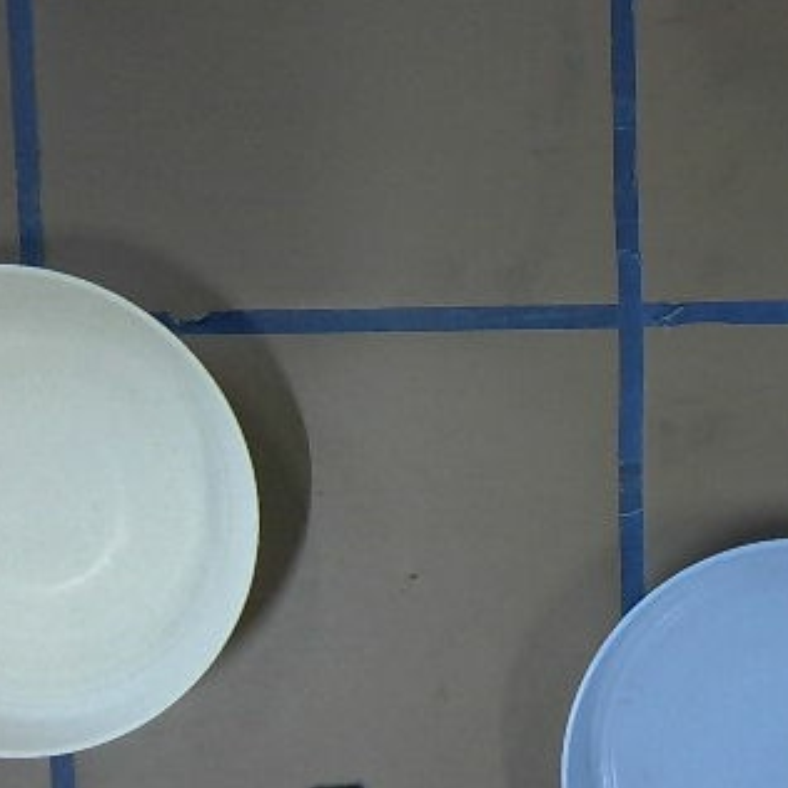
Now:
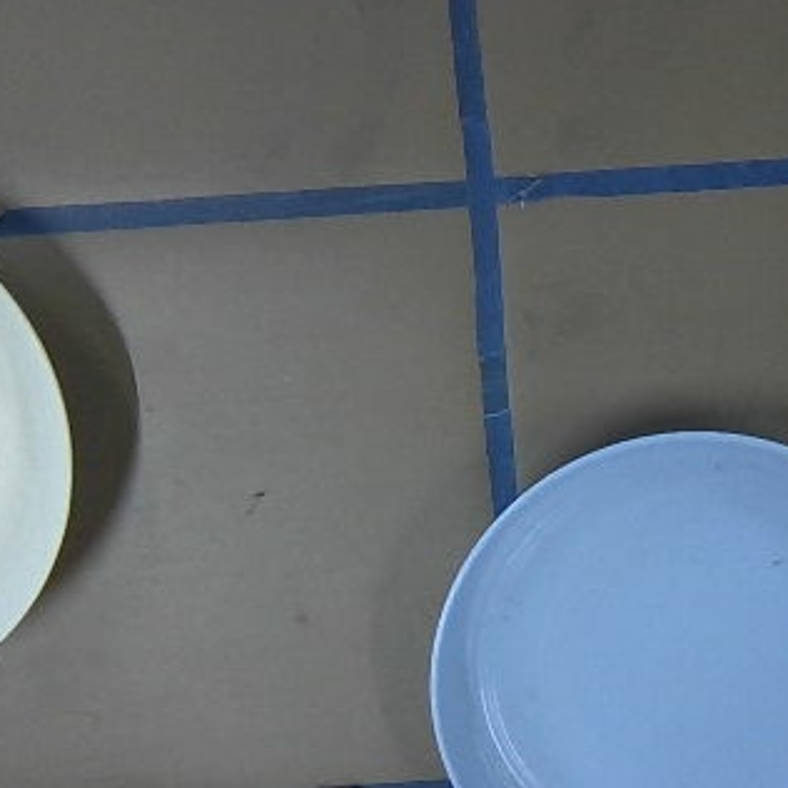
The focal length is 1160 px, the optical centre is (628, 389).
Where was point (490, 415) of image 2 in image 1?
[624, 513]
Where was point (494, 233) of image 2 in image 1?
[640, 351]
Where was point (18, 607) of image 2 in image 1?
[195, 669]
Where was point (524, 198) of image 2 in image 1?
[668, 322]
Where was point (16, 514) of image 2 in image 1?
[195, 584]
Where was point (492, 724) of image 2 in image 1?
out of view
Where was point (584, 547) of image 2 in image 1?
[704, 638]
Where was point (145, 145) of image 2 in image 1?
[340, 262]
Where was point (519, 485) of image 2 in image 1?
[648, 579]
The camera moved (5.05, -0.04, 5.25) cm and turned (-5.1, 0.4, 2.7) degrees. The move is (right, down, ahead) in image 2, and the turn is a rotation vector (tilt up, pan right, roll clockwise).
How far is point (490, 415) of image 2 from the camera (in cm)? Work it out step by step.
In image 1: (624, 513)
Lens distortion: small
With the camera's turn undone = (624, 513) rotated by (5.1, -0.4, -2.7) degrees = (619, 410)
Disparity in x = 619 - 490 = 129 px
Pixels from centre = 619 - 628 = -9 px
Depth = (focal length × move right - pixels from centre × move ahead) / disparity = (1160 × 5.05 - (-9) × 5.25) / 129 = (5858 - (-47.25)) / 129 = 5905.25 / 129 = 45.8 cm
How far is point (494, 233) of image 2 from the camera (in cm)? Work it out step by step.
In image 1: (640, 351)
Lens distortion: small
With the camera's turn undone = (640, 351) rotated by (5.1, -0.4, -2.7) degrees = (628, 247)
Disparity in x = 628 - 494 = 134 px
Pixels from centre = 628 - 628 = 0 px
Depth = (focal length × move right - pixels from centre × move ahead) / disparity = (1160 × 5.05 - 0 × 5.25) / 134 = (5858 - 0) / 134 = 5858 / 134 = 43.7 cm
